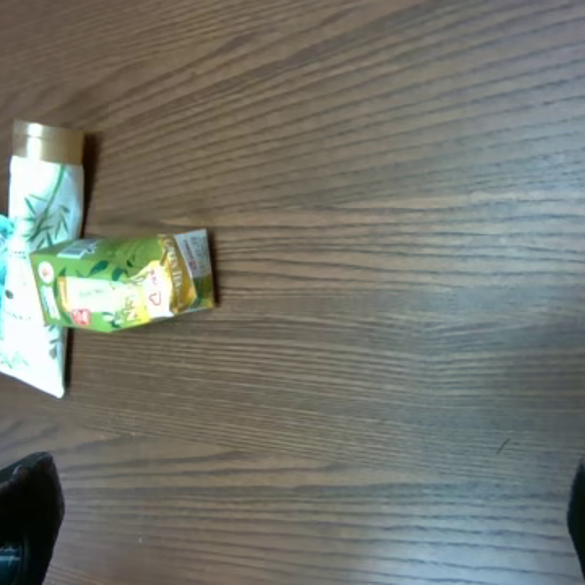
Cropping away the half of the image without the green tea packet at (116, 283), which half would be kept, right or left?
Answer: Left
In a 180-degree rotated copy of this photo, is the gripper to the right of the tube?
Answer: No
